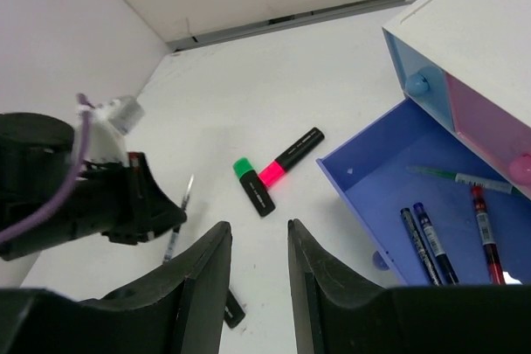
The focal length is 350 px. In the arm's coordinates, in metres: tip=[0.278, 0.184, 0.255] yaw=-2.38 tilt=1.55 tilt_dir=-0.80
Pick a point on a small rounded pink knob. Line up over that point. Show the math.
Small rounded pink knob: at (525, 169)
Spot straight below the gripper: (393, 342)
Gap right in the picture ≈ 0.125 m
Gap up in the picture ≈ 0.057 m
Picture right, in the arm's axes = (cos(yaw), sin(yaw)) = (cos(-2.38), sin(-2.38)) = (-0.724, -0.690)
Picture up, in the arm's axes = (-sin(yaw), cos(yaw)) = (0.690, -0.724)
Move = gap right * picture right + gap up * picture up = 0.125 * (-0.724, -0.690) + 0.057 * (0.690, -0.724) = (-0.051, -0.128) m
Goal = tip + move = (0.278, 0.184) + (-0.051, -0.128) = (0.227, 0.056) m
Length of the move = sqrt((-0.051)^2 + (-0.128)^2) = 0.138 m
Lined up already (within 0.02 m)? 0.138 >= 0.02, so no
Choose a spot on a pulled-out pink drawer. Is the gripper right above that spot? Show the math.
Pulled-out pink drawer: at (515, 149)
Spot straight below the gripper: (393, 342)
Gap right in the picture ≈ 0.126 m
Gap up in the picture ≈ 0.073 m
Picture right, in the arm's axes = (cos(yaw), sin(yaw)) = (cos(-2.38), sin(-2.38)) = (-0.724, -0.690)
Picture up, in the arm's axes = (-sin(yaw), cos(yaw)) = (0.690, -0.724)
Move = gap right * picture right + gap up * picture up = 0.126 * (-0.724, -0.690) + 0.073 * (0.690, -0.724) = (-0.041, -0.140) m
Goal = tip + move = (0.278, 0.184) + (-0.041, -0.140) = (0.237, 0.044) m
Length of the move = sqrt((-0.041)^2 + (-0.140)^2) = 0.146 m
Lined up (within 0.02 m)? 0.146 >= 0.02, so no
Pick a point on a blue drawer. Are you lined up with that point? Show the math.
Blue drawer: at (368, 171)
Spot straight below the gripper: (393, 342)
Gap right in the picture ≈ 0.015 m (as if seen from straight overhead; perspective puts the point's pixel left of the landing spot)
Gap up in the picture ≈ 0.181 m
Picture right, in the arm's axes = (cos(yaw), sin(yaw)) = (cos(-2.38), sin(-2.38)) = (-0.724, -0.690)
Picture up, in the arm's axes = (-sin(yaw), cos(yaw)) = (0.690, -0.724)
Move = gap right * picture right + gap up * picture up = 0.015 * (-0.724, -0.690) + 0.181 * (0.690, -0.724) = (0.114, -0.141) m
Goal = tip + move = (0.278, 0.184) + (0.114, -0.141) = (0.392, 0.043) m
Length of the move = sqrt(0.114^2 + (-0.141)^2) = 0.181 m
Lined up (within 0.02 m)? 0.181 >= 0.02, so no
